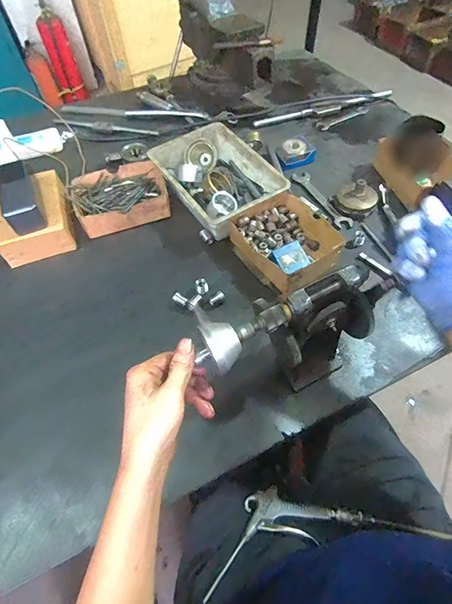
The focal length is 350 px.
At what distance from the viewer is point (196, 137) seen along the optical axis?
2.311ft

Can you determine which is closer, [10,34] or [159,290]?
[159,290]

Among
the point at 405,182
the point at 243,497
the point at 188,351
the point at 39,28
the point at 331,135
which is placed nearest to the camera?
the point at 188,351

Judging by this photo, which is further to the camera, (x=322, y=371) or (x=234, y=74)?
(x=234, y=74)

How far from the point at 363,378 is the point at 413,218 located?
0.774 feet

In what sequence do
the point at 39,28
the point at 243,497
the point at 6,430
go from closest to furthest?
the point at 6,430 → the point at 243,497 → the point at 39,28

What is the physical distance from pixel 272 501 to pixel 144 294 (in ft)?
1.27

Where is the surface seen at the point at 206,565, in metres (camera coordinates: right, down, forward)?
(-0.027, 0.357, 0.470)

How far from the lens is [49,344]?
523 mm

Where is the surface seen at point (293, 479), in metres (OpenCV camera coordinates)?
(0.107, 0.282, 0.549)

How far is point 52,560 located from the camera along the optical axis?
0.40 m

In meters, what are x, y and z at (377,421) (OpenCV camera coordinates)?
(0.253, 0.199, 0.579)

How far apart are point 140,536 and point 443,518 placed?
1.511ft

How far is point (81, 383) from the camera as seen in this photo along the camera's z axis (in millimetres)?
491

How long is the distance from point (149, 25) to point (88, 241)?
1.76m

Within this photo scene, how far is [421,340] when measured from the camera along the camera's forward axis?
1.730ft

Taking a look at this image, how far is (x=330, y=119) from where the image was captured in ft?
2.78

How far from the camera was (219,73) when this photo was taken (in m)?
0.92

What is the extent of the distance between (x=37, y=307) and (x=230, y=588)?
48.8 cm

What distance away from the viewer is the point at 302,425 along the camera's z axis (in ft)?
1.51

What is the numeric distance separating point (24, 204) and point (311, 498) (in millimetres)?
646

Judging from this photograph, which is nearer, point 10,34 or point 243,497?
point 243,497

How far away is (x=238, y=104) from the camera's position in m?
0.94
